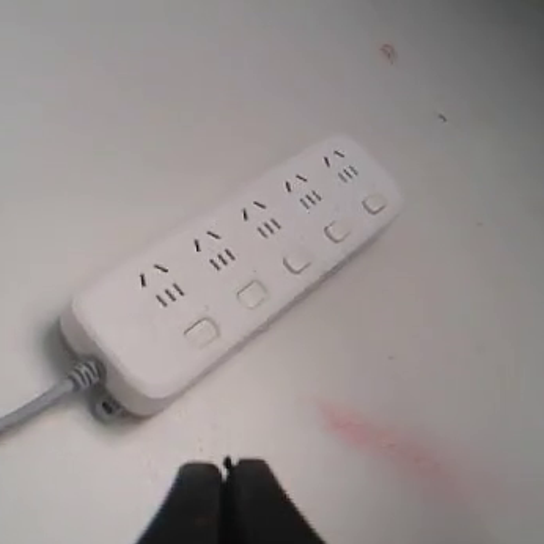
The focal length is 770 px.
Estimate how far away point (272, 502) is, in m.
0.101
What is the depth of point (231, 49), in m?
0.564
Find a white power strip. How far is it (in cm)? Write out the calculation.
Pixel: (230, 275)
Endpoints: (197, 219), (275, 317)
Span in pixels = sqrt((275 - 197)^2 + (317 - 219)^2) = 125 px
Actual span: about 7.1 cm
Depth = focal length * actual span / span in pixels = 770 * 7.1 / 125 = 43.7 cm
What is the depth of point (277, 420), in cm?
42.8
